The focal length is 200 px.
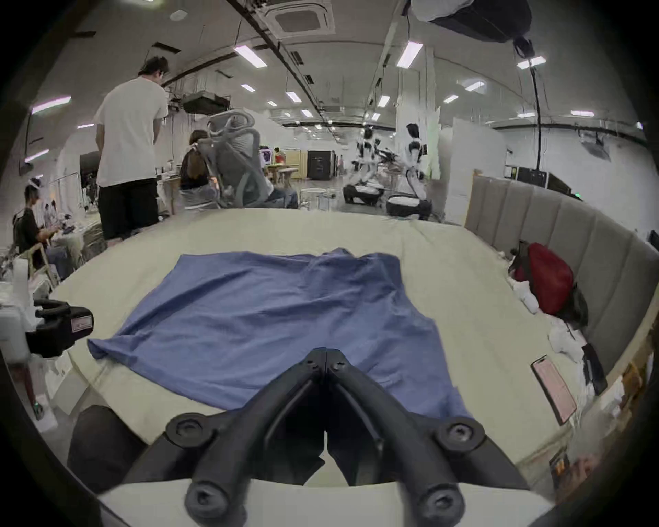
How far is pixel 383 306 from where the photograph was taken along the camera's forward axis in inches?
14.93

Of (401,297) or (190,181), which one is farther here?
(190,181)

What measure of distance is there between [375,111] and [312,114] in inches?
98.73

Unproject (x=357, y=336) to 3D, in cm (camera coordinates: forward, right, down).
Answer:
(31.3, 4.8, 12.3)

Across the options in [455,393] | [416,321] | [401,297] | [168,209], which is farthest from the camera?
[168,209]

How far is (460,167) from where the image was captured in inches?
90.98

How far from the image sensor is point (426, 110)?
13.171 feet

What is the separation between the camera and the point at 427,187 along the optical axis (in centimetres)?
315.6

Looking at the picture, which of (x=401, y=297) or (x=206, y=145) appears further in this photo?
(x=206, y=145)

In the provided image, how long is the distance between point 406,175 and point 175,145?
25.226 feet

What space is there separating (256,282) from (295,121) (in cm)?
850.1

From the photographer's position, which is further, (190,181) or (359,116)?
(359,116)

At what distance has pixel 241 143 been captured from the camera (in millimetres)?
1011

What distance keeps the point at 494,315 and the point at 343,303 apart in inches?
14.66

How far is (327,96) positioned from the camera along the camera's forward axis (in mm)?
5929

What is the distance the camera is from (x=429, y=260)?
592 mm

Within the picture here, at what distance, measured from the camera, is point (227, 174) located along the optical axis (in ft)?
3.875

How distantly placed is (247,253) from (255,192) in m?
0.948

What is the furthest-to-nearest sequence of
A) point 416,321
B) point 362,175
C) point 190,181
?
point 362,175, point 190,181, point 416,321

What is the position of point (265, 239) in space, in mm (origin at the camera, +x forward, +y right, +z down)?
(680, -232, -87)

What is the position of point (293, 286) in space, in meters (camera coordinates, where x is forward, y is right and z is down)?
(0.436, -0.080, 0.051)

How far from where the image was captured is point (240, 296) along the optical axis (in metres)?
0.391

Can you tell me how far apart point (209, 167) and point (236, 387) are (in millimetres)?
1514
